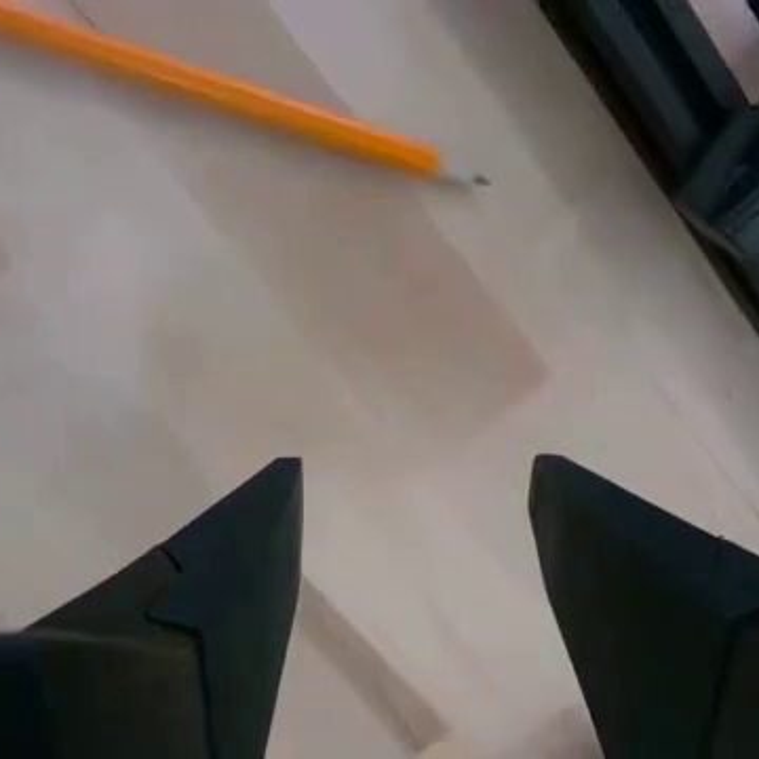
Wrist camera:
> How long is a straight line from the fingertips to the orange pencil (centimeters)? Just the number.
10.0
